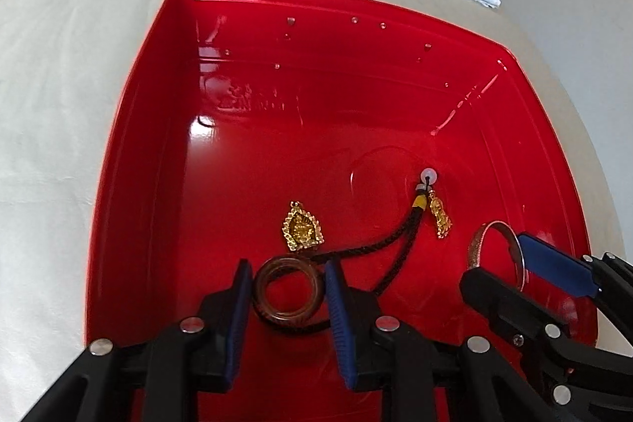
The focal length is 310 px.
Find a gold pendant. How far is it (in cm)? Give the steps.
Location: (300, 230)
Edge pixels: (293, 201), (306, 249)
Span in the image = √((306 − 293)² + (249 − 201)²) = 50 px
Actual span ≈ 2.7 cm
Distance = focal length × actual span / span in the image = 310 × 2.7 / 50 = 16.7 cm
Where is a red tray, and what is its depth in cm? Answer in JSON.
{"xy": [138, 158], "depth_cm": 11.7}
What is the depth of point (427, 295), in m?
0.160
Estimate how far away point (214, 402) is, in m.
0.118
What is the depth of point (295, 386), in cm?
12.9
